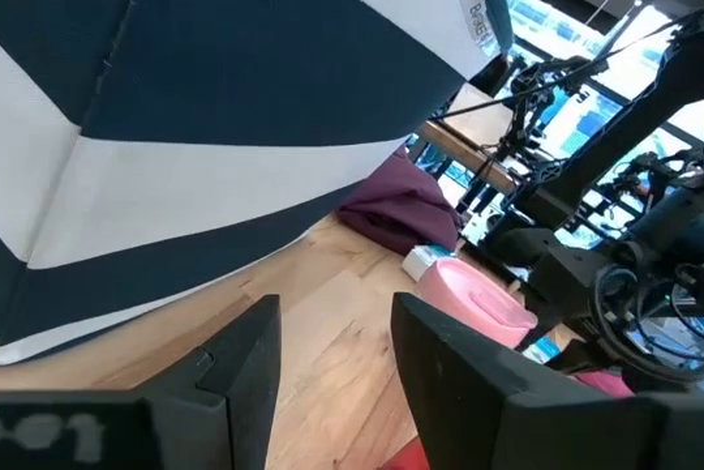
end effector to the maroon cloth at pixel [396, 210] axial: 42.2 cm.
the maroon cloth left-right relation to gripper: Right.
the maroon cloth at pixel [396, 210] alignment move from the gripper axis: Right 10.8 cm; down 9.4 cm.
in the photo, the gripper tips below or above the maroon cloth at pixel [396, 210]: Below.
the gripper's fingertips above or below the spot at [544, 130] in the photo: Below.
